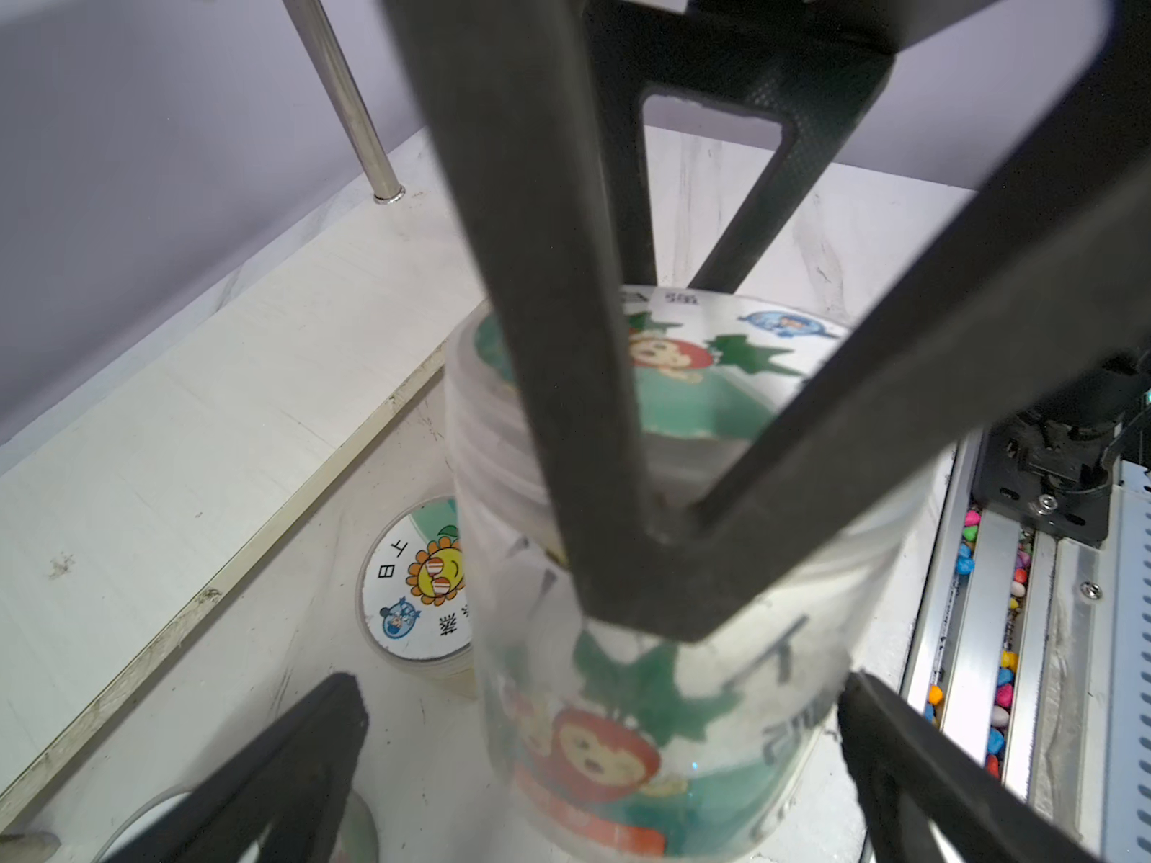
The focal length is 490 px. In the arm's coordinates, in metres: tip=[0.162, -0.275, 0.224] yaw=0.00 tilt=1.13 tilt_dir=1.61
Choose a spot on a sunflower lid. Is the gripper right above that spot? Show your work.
Sunflower lid: pixel (413, 604)
Spot straight below the gripper: (606, 700)
Gap right in the picture ≈ -0.105 m
Gap up in the picture ≈ 0.061 m
Picture right, in the arm's axes = (cos(yaw), sin(yaw)) = (cos(0.00), sin(0.00)) = (1.000, 0.000)
Picture up, in the arm's axes = (-sin(yaw), cos(yaw)) = (0.000, 1.000)
Move = gap right · picture right + gap up · picture up = -0.105 · (1.000, 0.000) + 0.061 · (0.000, 1.000) = (-0.105, 0.061) m
Goal = tip + move = (0.162, -0.275) + (-0.105, 0.061) = (0.057, -0.214) m
Distance to move = √((-0.105)² + 0.061²) = 0.121 m
Lined up (within 0.02 m)? 0.121 ≥ 0.02, so no
